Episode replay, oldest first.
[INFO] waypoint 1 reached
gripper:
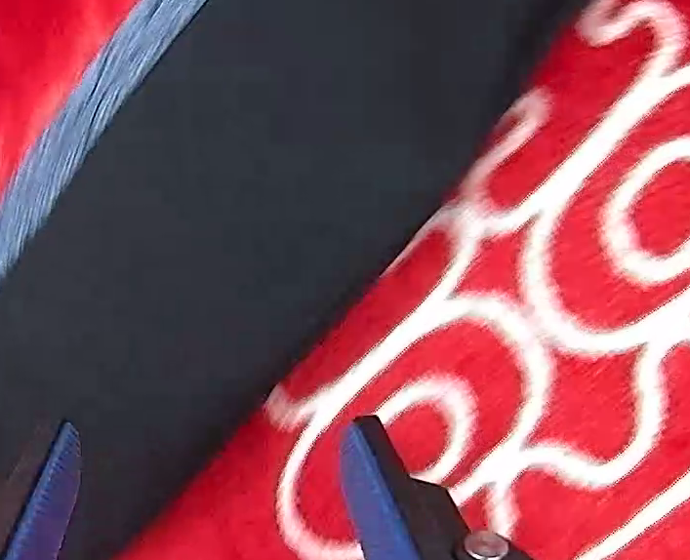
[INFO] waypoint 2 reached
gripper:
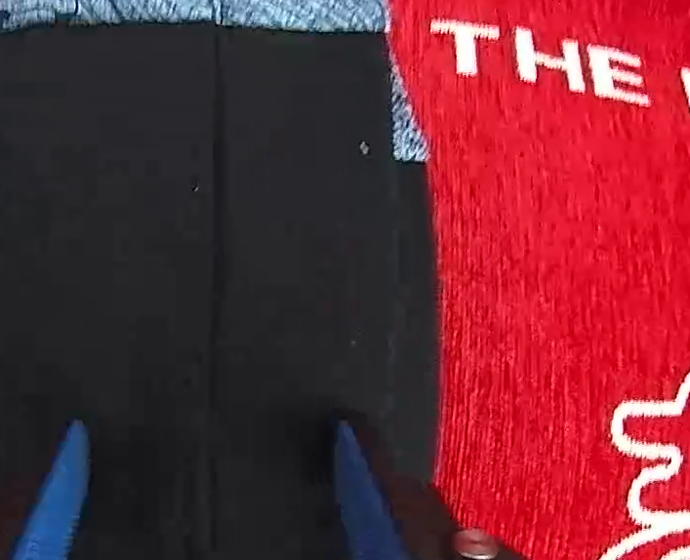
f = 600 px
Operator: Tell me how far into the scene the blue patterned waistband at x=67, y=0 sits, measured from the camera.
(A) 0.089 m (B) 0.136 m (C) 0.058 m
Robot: B
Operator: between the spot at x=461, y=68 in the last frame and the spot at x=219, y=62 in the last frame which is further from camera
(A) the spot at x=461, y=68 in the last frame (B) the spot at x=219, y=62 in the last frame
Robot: A
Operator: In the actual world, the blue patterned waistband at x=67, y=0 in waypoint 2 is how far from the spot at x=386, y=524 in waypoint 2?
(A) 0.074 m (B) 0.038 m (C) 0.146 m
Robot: C
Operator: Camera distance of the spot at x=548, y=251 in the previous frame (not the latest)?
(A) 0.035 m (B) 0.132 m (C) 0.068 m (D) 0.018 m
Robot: B
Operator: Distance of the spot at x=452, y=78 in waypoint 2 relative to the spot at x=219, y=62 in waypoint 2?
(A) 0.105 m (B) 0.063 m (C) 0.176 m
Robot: A
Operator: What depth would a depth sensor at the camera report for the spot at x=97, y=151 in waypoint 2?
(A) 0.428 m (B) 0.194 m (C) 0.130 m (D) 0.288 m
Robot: C
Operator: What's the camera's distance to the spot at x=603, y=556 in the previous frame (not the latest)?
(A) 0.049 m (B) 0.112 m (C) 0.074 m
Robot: B
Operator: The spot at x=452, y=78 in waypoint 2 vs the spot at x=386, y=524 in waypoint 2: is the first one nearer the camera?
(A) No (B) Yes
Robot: A
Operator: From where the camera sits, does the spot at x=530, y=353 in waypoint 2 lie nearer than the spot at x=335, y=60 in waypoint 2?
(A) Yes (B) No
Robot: B
